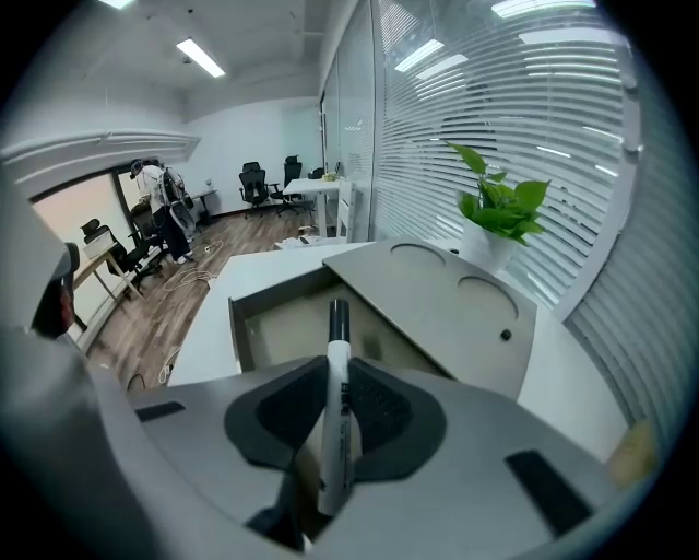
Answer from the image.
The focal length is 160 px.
The segment joining the surface at (459,350) and the white marker at (333,407) has a length of 0.3 feet.
Of the white marker at (333,407) and the drawer at (286,324), the lower depth value goes to the white marker.
In this image, the depth of the surface at (311,161) is roughly 10.2 feet.
By my estimate, the surface at (234,182) is 9.8 feet from the camera.
distance from the surface at (234,182) to the surface at (215,246) is roughly 6.2 feet
Of the surface at (238,337) and the surface at (188,299), the one farther from the camera is the surface at (188,299).
The camera is separated from the surface at (269,206) by 11.4 feet.
The estimated depth of the surface at (215,246) from the camera is 7.1 feet.
